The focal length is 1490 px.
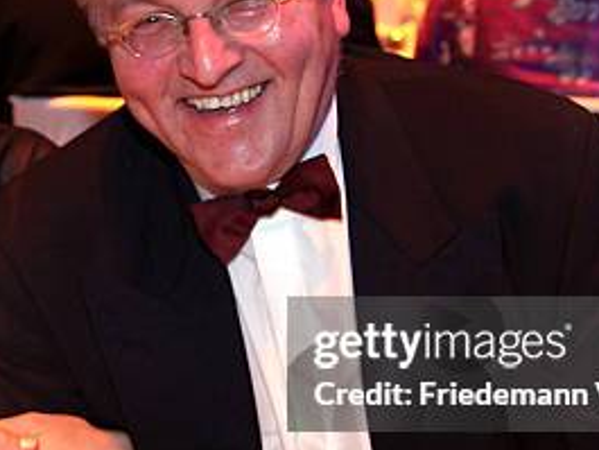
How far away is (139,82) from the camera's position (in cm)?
179

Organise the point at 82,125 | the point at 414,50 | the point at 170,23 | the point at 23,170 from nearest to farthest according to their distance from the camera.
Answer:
the point at 170,23 < the point at 23,170 < the point at 82,125 < the point at 414,50

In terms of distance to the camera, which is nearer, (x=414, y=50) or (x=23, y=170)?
(x=23, y=170)

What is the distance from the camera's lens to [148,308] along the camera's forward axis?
1.86 m

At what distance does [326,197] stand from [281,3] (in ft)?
0.83

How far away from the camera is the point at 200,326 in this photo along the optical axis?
186cm

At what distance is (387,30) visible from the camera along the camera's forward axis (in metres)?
3.85

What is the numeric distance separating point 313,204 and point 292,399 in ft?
0.82

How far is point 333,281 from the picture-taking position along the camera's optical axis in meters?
1.91

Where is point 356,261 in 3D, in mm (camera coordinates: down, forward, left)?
(45, 1852, -69)

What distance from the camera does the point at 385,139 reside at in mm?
1899

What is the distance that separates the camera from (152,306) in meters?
1.86

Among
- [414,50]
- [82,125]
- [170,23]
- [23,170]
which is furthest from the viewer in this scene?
[414,50]

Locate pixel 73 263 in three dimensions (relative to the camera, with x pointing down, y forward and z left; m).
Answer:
(0.05, 1.88, 0.29)

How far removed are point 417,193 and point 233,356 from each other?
0.30 metres

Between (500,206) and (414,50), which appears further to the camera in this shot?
(414,50)

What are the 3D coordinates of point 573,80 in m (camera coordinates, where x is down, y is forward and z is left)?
(-0.29, 3.05, -0.55)

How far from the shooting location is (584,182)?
6.01 ft

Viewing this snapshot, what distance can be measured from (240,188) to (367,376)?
280mm

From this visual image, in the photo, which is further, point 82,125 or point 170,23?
point 82,125

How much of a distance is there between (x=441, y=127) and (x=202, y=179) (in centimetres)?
31

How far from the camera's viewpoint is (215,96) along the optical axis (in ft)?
5.79

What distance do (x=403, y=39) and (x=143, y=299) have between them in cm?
203
